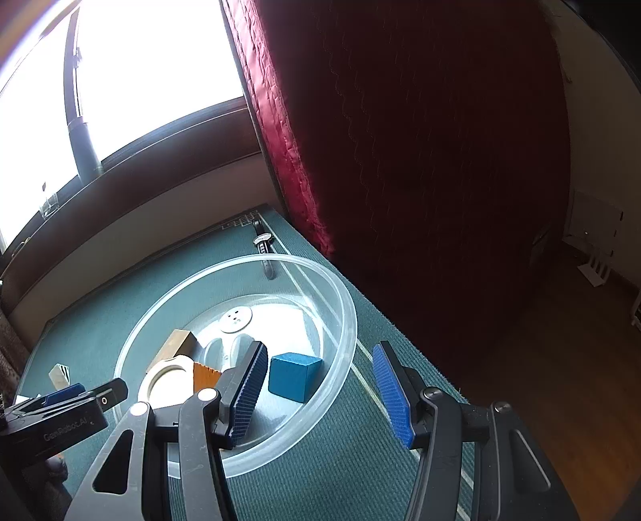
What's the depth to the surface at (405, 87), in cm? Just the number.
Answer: 25.4
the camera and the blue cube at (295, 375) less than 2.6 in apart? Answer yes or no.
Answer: No
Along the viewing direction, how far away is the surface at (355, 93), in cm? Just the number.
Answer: 24.5
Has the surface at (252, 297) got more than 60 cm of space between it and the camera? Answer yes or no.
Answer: No
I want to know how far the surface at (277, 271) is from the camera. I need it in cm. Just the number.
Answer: 27.9
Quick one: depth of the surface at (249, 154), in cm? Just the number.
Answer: 47.3
